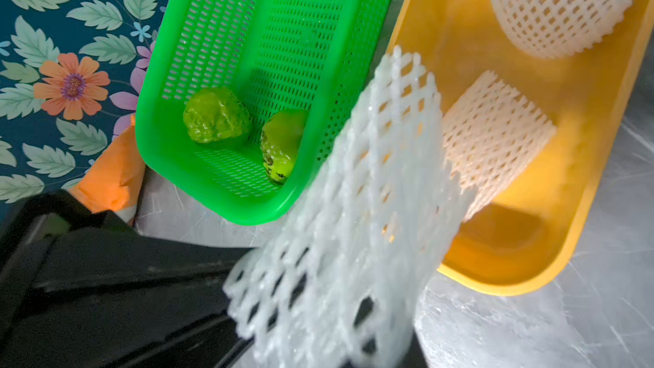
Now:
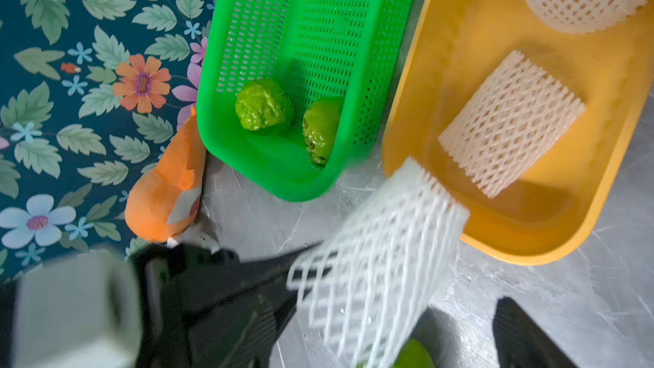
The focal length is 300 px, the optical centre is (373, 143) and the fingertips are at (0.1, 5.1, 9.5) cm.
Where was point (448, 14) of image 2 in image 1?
[422, 31]
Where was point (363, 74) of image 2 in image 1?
[331, 87]
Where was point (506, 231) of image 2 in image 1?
[477, 257]
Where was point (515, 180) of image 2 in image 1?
[489, 203]
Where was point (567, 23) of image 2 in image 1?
[539, 46]
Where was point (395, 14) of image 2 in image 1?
[367, 28]
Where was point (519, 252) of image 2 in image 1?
[492, 281]
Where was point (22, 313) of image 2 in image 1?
out of view
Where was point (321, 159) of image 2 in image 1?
[280, 176]
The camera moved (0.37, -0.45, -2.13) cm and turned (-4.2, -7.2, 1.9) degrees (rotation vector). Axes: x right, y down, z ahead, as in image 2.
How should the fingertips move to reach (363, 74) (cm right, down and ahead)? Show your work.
Same point in image 1: (331, 87)
Lens distortion: small, but non-square pixels can throw off triangulation
Depth ≈ 24.7 cm
Right of the camera ≈ -0.8 cm
Down from the camera ≈ -5.3 cm
From the fingertips = (right, down, depth) - fingertips = (-0.8, -5.3, 24.7) - (0.1, 5.1, 9.5) = (-0.9, -10.4, 15.2) cm
Is that point where the fingertips would close? no
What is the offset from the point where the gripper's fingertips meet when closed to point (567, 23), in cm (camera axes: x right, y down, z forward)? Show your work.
Same point in image 1: (539, 46)
Lens distortion: small
Corrected for the turn = (539, 46) rotated by (4.2, 7.2, -1.9) degrees = (594, 5)
Shift in x = 594 - 567 = 27 px
Pixels from centre = 594 - 373 = 221 px
Depth = (focal length · move right - pixels from centre · move ahead) / shift = (300 · 0.37 - 221 · (-2.13)) / 27 = (111 - (-470.73)) / 27 = 581.73 / 27 = 21.5 cm
Right of the camera ≈ 13.8 cm
Down from the camera ≈ -8.1 cm
From the fingertips = (right, down, depth) - fingertips = (13.8, -8.1, 21.5) - (0.1, 5.1, 9.5) = (13.7, -13.2, 12.0) cm
Is that point where the fingertips would close? no
